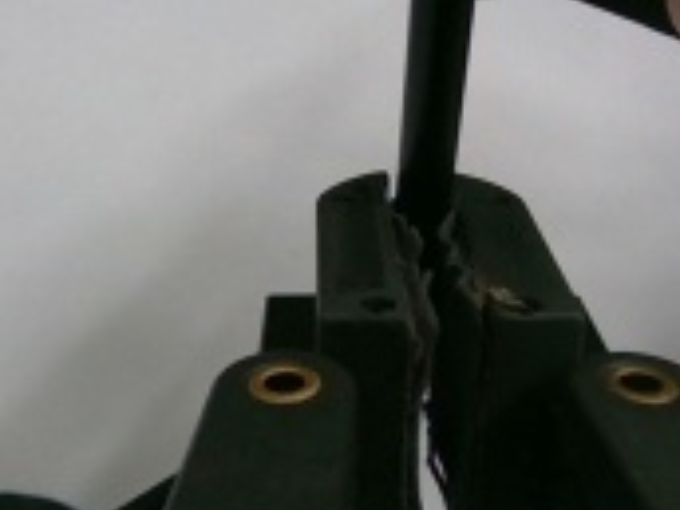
Operator: Which is at less depth: the point at (x=298, y=492) or the point at (x=365, y=231)?
Robot: The point at (x=298, y=492).
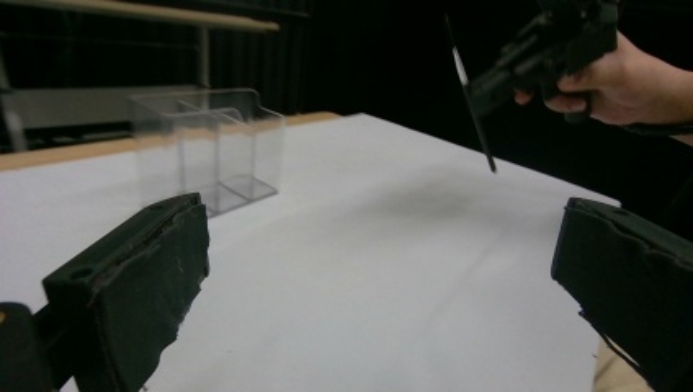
Operator: Which is at less depth: the point at (x=121, y=164) or the point at (x=401, y=154)?
Robot: The point at (x=121, y=164).
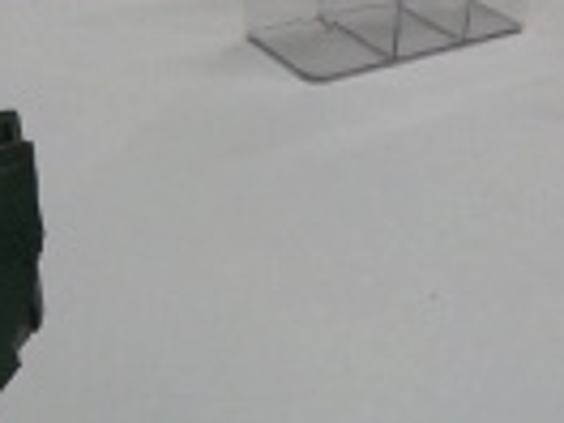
Operator: Which is at less depth: the point at (x=202, y=10) or the point at (x=502, y=121)?
Robot: The point at (x=502, y=121).
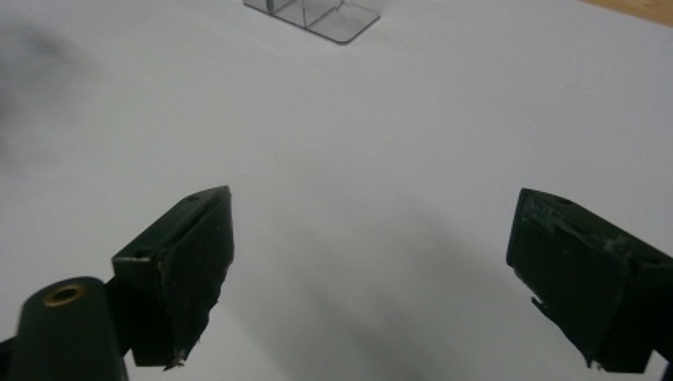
Operator: Which is at less depth: the point at (x=343, y=35) or the point at (x=445, y=256)?
Robot: The point at (x=445, y=256).
